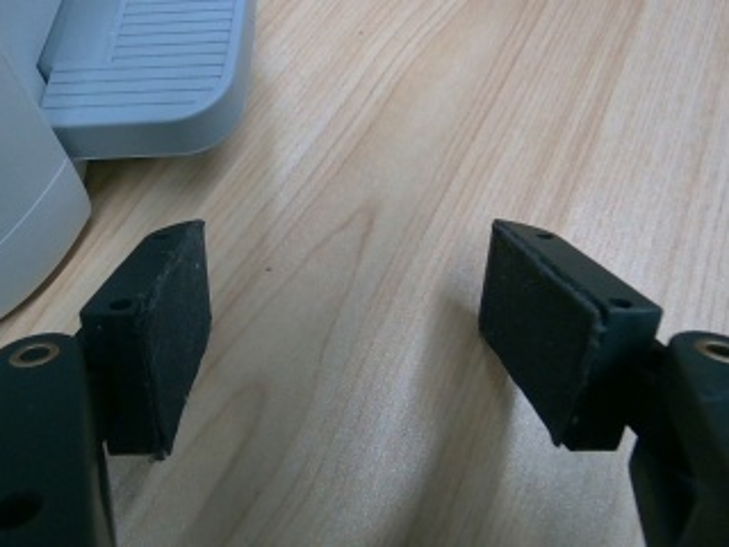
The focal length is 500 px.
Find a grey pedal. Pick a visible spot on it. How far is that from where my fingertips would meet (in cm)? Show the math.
Where the fingertips would meet: at (336, 252), depth ≈ 10.8 cm
Grey pedal: at (140, 69), depth ≈ 9.8 cm
Ahead = object depth - fingertip depth = 9.8 - 10.8 = -1.0 cm
Right of the fingertips ≈ -4.0 cm
Down from the fingertips ≈ -3.6 cm
Straight-line distance = √(ahead² + right² + down²) = √((-1.0)² + (-4.0)² + (-3.6)²) = 5.5 cm
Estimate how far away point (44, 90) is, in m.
0.097
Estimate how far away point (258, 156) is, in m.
0.126
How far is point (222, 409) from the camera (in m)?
0.099
